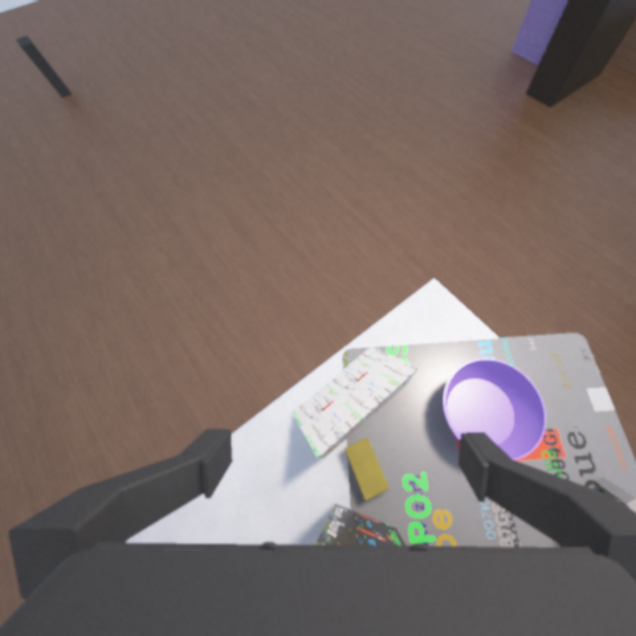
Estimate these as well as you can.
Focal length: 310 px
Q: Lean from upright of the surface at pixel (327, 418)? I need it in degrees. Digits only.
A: 40
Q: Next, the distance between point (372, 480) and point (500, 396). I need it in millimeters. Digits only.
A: 194
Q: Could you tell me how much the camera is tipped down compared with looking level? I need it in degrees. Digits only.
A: 65
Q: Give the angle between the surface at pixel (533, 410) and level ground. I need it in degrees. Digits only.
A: 75
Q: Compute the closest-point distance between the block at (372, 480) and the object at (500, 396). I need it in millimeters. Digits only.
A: 91
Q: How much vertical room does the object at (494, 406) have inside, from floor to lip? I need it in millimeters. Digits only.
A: 43
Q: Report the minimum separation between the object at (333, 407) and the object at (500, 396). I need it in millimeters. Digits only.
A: 40
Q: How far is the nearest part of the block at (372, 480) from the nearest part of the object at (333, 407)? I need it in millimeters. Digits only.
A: 7
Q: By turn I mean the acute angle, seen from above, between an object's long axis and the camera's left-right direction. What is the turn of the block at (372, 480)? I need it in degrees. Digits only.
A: 69
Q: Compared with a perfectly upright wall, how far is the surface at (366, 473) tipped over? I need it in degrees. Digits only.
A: 90
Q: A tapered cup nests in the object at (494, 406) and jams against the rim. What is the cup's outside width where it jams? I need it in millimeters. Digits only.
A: 111
